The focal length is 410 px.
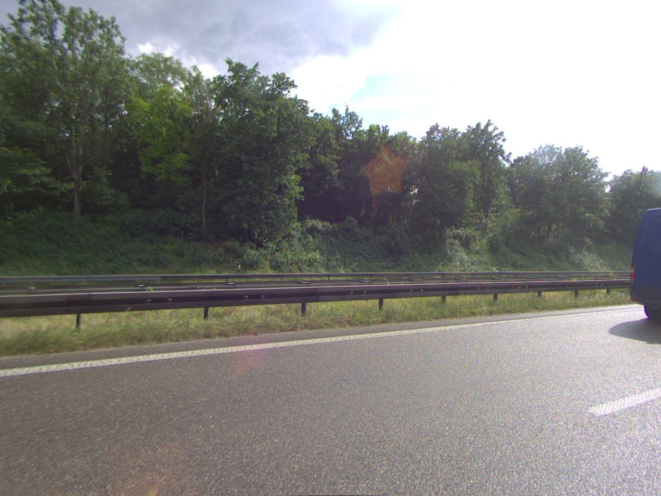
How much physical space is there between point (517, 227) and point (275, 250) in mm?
38165

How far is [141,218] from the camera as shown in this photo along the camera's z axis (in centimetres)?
3296

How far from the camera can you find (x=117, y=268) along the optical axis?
27.7 m

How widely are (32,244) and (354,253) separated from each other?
82.5 feet

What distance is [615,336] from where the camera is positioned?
285 inches

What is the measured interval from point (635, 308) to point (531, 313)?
253cm

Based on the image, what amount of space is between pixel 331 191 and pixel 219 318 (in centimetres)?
4203

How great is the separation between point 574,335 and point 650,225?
347 cm

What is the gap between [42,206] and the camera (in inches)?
1246

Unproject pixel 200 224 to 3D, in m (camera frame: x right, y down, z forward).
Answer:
(-10.96, -1.91, 34.70)

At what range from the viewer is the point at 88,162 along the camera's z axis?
34933 millimetres

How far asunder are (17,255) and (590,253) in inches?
2668

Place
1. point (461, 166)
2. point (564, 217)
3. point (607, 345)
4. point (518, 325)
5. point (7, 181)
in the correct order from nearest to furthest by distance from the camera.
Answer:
point (607, 345) < point (518, 325) < point (7, 181) < point (461, 166) < point (564, 217)

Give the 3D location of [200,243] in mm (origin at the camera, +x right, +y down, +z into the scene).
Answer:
(-10759, -347, 33778)

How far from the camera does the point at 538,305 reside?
11155 mm

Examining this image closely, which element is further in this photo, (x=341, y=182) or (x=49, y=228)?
(x=341, y=182)

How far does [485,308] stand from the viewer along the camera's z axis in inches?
400

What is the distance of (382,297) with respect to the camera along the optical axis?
1008 centimetres

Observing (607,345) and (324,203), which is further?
(324,203)

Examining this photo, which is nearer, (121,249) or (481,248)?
(121,249)

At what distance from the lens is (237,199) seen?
33.1 meters

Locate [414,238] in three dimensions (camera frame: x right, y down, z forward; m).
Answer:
(9.33, -1.01, 45.08)

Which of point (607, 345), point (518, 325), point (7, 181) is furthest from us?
point (7, 181)
